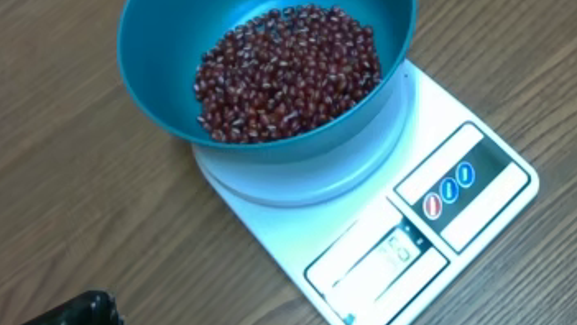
What depth would a depth sensor at the camera report for pixel (x=66, y=209)? Tell me briefly.
Maybe 40.2 cm.
how far apart pixel (x=332, y=50) and pixel (x=66, y=209)
Tell me briefly.
My estimate is 21.6 cm.
Find the distance between pixel (x=480, y=2) and the camera. Tell me briefly.
The depth is 38.6 cm.
